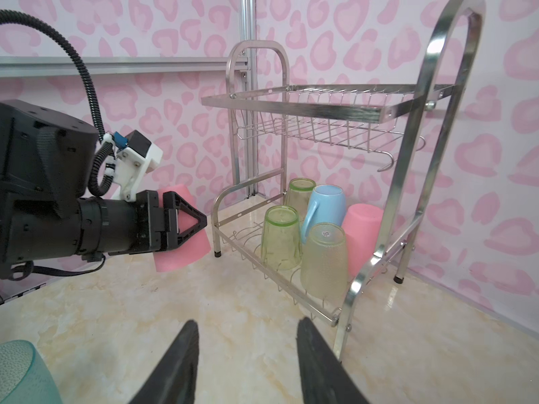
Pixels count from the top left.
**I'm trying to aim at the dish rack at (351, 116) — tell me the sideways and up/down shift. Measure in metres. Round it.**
Right: 0.10 meters and up: 0.06 meters.

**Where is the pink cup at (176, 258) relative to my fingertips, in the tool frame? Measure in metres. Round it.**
Left: 0.09 meters, down: 0.11 meters and forward: 0.18 meters.

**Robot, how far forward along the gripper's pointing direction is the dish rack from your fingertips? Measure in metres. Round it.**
0.15 meters.

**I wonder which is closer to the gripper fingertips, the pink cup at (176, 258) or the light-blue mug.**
The pink cup.

